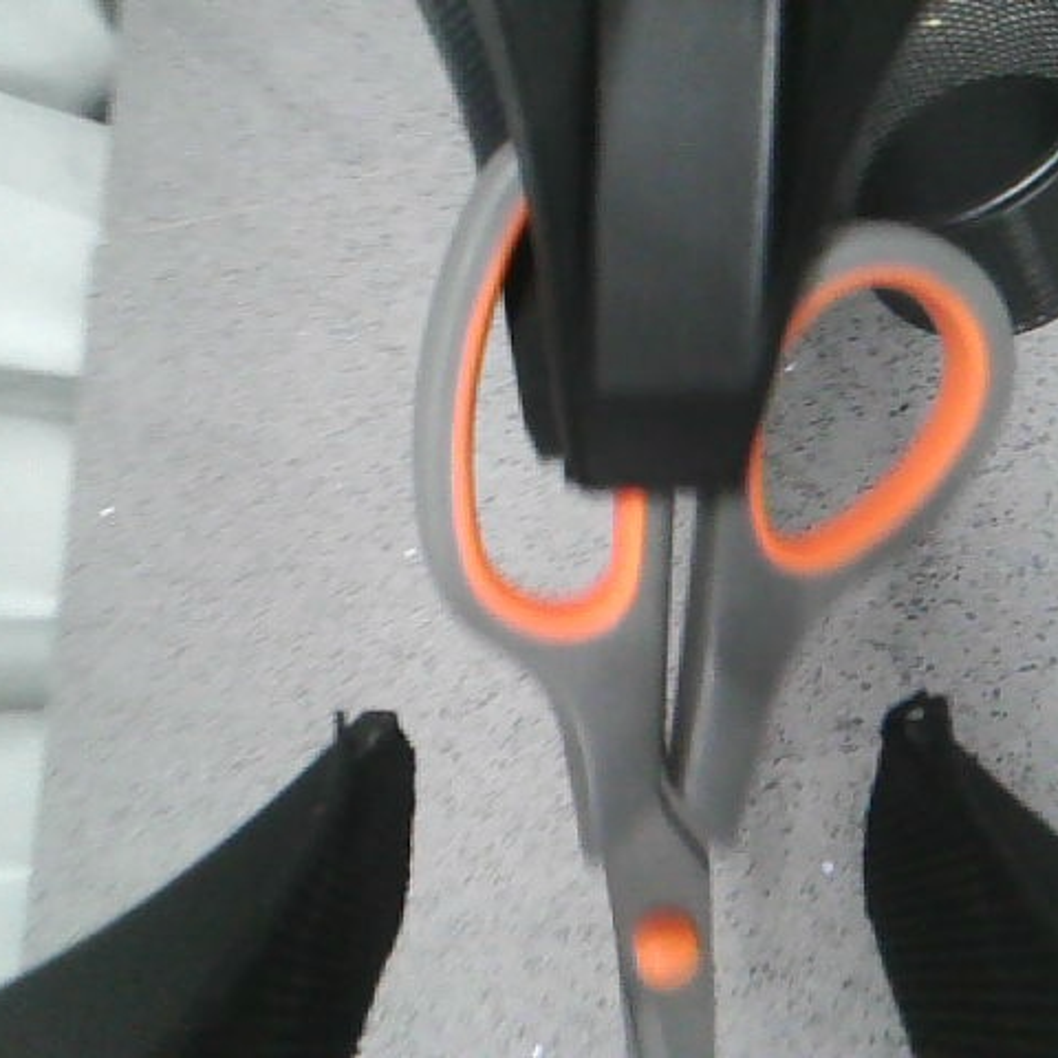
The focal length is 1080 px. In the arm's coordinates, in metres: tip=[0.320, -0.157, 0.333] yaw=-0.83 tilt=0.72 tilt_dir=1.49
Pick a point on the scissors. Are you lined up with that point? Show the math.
Scissors: at (660, 799)
Going straight down, the gripper lands at: (654, 791)
Error right in the picture ≈ -0.001 m
Error up in the picture ≈ -0.001 m
Picture right, in the arm's axes = (cos(yaw), sin(yaw)) = (cos(-0.83), sin(-0.83)) = (0.675, -0.738)
Picture up, in the arm's axes = (-sin(yaw), cos(yaw)) = (0.738, 0.675)
Move = error right × picture right + error up × picture up = -0.001 × (0.675, -0.738) + (-0.001) × (0.738, 0.675) = (-0.001, 0.000) m
New position = tip + move = (0.320, -0.157) + (-0.001, 0.000) = (0.319, -0.157) m
Distance to move = √((-0.001)² + 0.000²) = 0.001 m
Lined up (within 0.02 m)? 0.001 < 0.02, so yes
